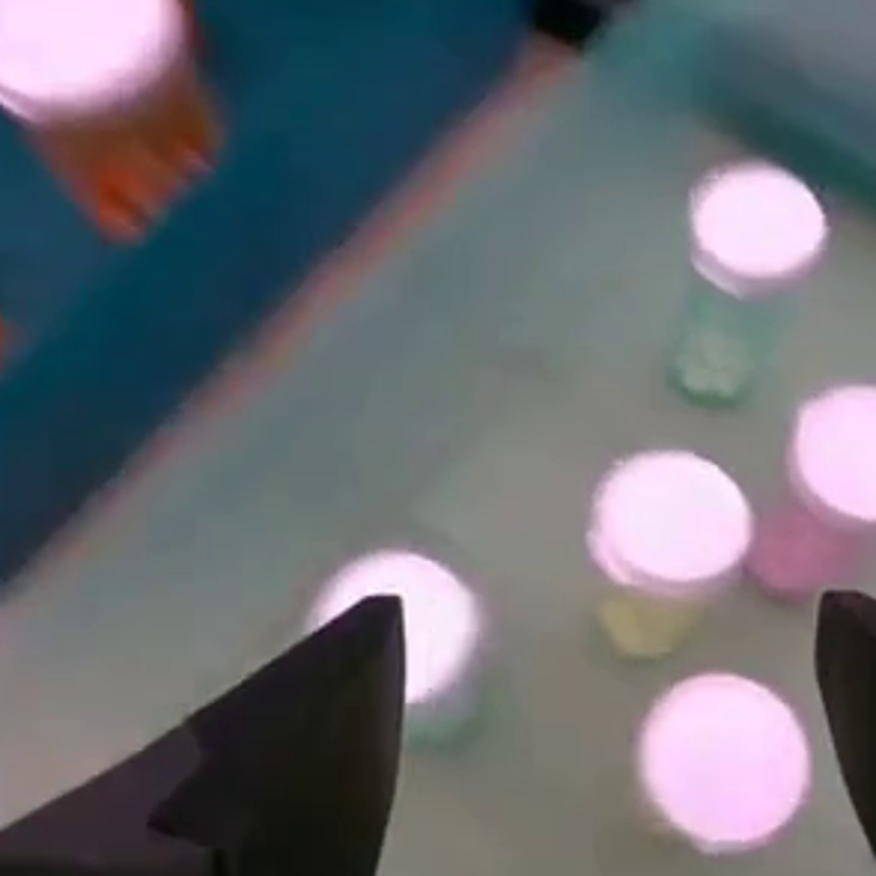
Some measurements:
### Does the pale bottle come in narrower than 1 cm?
no

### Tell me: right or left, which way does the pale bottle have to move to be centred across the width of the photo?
left

